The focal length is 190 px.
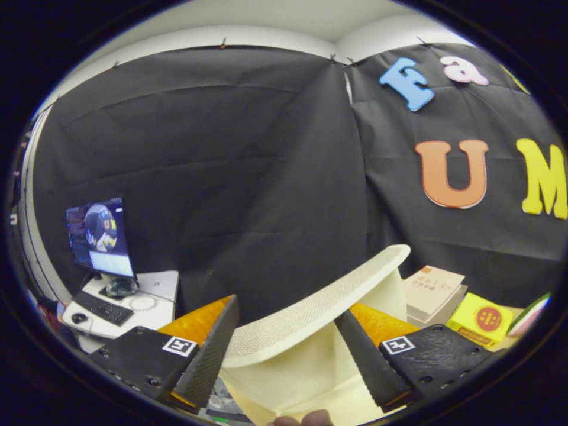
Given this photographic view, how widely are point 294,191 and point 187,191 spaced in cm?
47.3

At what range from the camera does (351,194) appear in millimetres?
913

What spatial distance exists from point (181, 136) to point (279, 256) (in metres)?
0.757

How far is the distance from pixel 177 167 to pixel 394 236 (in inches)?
41.46

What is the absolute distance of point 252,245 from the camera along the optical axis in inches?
32.68

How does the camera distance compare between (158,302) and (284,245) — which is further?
(284,245)

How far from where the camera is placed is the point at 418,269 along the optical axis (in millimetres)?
670

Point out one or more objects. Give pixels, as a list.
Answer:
- cream shoe (316, 319)

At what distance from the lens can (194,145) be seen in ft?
2.263

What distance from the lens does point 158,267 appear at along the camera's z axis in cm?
74.3

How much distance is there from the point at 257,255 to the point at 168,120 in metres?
0.824

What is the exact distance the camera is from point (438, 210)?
600mm

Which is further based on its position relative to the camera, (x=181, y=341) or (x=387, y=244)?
(x=387, y=244)

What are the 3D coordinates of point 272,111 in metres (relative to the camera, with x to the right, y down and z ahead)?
(-0.059, -0.539, 0.765)

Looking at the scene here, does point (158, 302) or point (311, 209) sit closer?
point (158, 302)

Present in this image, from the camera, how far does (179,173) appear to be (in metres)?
0.698

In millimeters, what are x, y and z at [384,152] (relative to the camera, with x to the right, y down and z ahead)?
(504, -357, 825)

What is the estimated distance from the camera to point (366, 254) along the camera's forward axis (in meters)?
0.946
